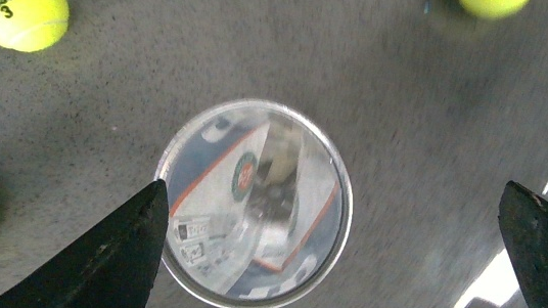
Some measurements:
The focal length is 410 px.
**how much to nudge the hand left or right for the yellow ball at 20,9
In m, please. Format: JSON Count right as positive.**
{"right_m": -0.226}

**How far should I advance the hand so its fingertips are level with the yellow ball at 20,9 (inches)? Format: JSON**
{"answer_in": 9.6}

